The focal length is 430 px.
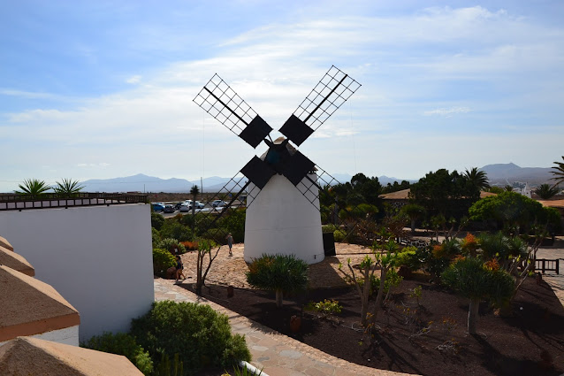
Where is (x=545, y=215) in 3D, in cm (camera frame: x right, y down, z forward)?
(1726, 179, 2805)

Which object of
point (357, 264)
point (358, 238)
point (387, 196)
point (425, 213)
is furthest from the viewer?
point (387, 196)

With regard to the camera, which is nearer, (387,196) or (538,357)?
(538,357)

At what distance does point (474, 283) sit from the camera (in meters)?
10.1

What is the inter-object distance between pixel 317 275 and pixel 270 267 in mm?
4728

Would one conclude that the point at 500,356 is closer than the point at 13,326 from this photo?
No

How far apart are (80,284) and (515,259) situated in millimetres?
11882

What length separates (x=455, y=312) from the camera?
12.1 meters

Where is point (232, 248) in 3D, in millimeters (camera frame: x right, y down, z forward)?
(-2572, 3151, 22469)

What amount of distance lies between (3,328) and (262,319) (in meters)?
7.94

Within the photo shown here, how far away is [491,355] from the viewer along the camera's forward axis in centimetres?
928

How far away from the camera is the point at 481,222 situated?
35000mm

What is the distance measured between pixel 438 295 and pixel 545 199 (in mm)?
39320

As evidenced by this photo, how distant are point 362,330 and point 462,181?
28.4m

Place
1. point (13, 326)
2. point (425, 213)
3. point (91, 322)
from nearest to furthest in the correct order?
point (13, 326)
point (91, 322)
point (425, 213)

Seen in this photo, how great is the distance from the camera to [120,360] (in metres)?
3.14

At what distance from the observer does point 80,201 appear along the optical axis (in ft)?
31.7

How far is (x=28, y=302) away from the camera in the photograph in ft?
15.4

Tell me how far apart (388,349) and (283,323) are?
2880 mm

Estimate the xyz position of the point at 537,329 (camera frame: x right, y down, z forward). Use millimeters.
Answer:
(6563, 3640, 11031)

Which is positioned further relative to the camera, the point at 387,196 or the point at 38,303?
the point at 387,196

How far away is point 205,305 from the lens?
32.3 feet

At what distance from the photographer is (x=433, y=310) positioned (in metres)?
12.4
